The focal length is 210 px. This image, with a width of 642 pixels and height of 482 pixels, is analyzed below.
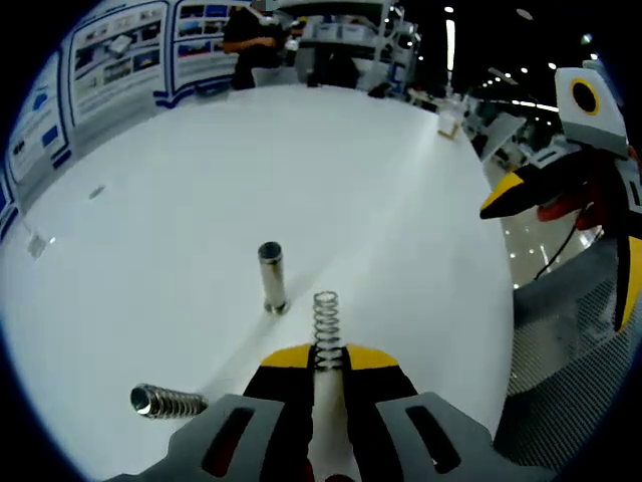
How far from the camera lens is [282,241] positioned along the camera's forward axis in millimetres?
178

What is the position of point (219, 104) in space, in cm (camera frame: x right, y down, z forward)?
(-38.5, -51.7, 58.6)

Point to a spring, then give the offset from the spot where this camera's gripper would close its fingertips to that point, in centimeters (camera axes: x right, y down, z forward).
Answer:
(326,321), offset (-0.2, -0.9, 1.8)

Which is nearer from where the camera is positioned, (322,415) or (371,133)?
(322,415)

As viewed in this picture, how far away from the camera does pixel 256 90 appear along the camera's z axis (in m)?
0.835

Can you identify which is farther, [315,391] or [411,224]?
[411,224]

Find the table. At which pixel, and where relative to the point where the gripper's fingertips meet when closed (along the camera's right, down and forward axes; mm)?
[381,171], offset (81, -169, 178)

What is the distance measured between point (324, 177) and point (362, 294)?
6.44 inches

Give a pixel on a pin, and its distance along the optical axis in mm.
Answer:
[269,276], 103 mm

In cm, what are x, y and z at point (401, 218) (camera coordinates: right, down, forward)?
(8.5, -3.0, 22.1)

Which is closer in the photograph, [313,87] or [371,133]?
[371,133]

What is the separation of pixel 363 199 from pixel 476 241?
0.154m

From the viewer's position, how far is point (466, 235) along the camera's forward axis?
0.220m

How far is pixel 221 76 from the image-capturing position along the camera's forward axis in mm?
1543

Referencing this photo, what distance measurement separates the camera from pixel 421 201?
25.3 centimetres

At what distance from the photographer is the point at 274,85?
3.360 feet

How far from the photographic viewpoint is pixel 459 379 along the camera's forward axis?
0.110 m

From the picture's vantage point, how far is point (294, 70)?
3.833ft

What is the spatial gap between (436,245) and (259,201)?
190mm

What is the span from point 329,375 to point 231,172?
253 mm
